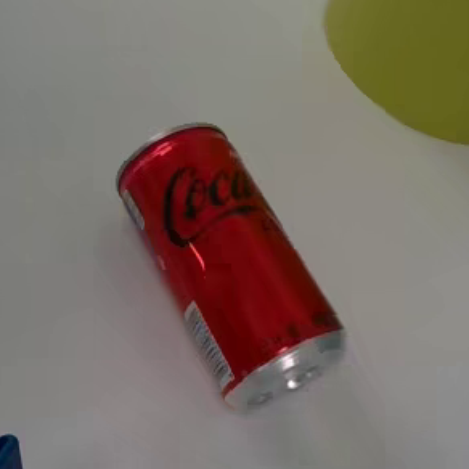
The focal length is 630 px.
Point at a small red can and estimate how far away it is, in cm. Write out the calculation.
Pixel: (228, 264)
Edges: (165, 135), (296, 389)
Span in pixels = √((296 - 165)² + (389 - 135)²) = 286 px
Physical span ≈ 11.1 cm
Depth = focal length × physical span / span in pixels = 630 × 11.1 / 286 = 24.5 cm
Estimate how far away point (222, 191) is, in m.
0.237
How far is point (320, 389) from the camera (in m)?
0.267
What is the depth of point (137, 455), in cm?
23.1
